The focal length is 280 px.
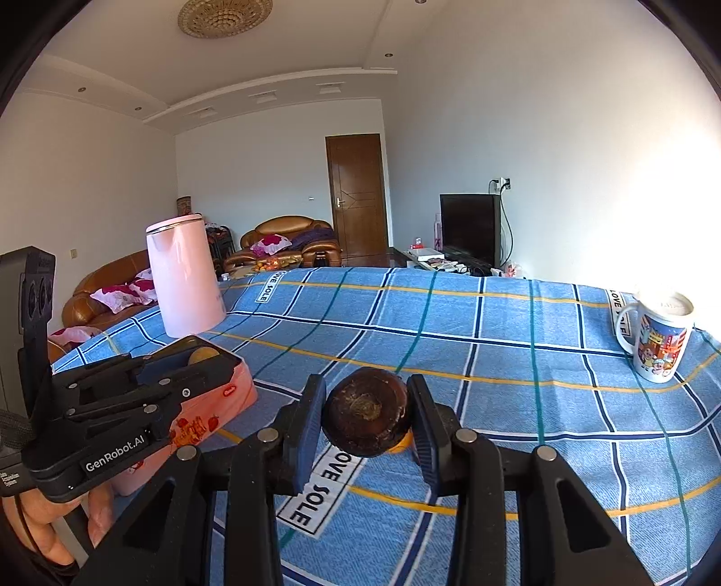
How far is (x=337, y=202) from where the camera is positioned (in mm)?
4218

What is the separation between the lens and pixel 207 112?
2.878m

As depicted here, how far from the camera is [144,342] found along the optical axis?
1.377 feet

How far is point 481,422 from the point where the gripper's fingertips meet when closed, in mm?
148

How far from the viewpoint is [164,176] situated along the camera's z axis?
3.120 meters

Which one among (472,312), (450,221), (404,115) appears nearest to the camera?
(472,312)

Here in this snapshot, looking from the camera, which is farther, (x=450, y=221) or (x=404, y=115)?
(x=404, y=115)

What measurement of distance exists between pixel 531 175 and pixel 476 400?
58.65 inches

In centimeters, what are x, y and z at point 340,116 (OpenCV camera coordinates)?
(-37.2, -312.1, 366.4)

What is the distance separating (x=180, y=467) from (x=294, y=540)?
132 millimetres

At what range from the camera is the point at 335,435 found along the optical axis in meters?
0.097

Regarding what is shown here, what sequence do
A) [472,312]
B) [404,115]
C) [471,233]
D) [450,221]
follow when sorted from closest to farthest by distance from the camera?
[472,312], [471,233], [450,221], [404,115]

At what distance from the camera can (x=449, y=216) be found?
6.389 feet

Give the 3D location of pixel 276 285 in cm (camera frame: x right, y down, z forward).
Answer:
(-17.4, -5.1, 53.0)

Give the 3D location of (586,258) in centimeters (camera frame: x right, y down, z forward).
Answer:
(100.8, -23.8, 93.9)

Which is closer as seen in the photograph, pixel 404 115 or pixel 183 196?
pixel 404 115

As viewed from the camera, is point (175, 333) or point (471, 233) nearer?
point (175, 333)

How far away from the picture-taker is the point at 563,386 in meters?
0.230

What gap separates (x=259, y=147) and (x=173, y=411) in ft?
15.267

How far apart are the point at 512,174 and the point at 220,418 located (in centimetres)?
176.8

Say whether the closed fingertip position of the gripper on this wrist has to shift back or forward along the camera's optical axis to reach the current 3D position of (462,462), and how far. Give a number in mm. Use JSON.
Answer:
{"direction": "back", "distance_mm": 64}

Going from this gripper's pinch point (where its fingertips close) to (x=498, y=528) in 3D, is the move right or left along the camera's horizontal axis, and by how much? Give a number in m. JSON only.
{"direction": "right", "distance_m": 0.027}

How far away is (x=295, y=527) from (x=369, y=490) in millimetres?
60

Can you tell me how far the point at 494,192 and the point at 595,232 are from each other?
2.585 feet

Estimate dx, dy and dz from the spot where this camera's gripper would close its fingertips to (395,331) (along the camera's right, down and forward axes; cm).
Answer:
(4.3, -0.7, 25.2)

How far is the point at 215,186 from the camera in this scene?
12.083 feet

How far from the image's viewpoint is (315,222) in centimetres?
386.3
